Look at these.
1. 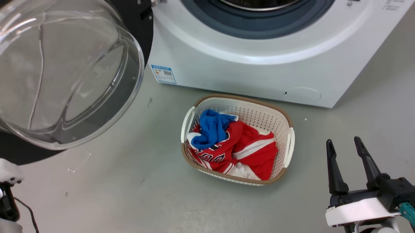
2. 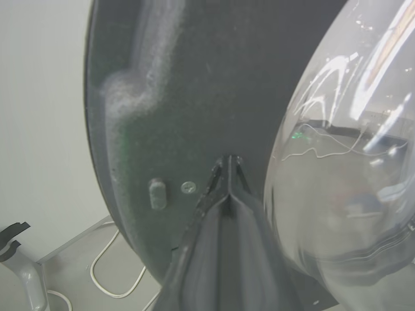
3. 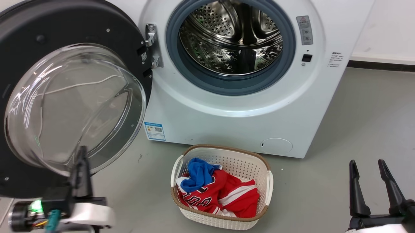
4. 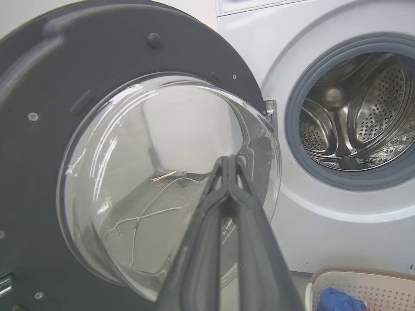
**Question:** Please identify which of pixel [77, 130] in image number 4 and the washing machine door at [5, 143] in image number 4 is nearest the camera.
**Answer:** The washing machine door at [5, 143] in image number 4.

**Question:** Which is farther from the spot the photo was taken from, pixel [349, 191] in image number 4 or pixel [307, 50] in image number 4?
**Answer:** Pixel [349, 191] in image number 4.

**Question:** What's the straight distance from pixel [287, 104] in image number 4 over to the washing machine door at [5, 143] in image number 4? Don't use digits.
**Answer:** Forty-five centimetres.

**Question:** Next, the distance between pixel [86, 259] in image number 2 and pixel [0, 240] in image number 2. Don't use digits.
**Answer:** Thirty-one centimetres.

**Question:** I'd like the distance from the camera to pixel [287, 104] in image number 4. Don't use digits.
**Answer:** Forty-six centimetres.

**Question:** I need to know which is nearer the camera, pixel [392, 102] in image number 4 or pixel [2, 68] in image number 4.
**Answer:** Pixel [2, 68] in image number 4.

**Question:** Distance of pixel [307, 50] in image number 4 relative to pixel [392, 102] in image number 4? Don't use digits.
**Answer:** Fifty-two centimetres.

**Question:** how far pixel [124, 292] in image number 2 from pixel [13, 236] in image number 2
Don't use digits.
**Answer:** Thirty-nine centimetres.

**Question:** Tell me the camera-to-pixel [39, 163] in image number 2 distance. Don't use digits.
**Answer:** Sixty-four centimetres.

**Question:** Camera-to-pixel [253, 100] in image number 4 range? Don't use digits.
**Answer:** Thirty-nine centimetres.

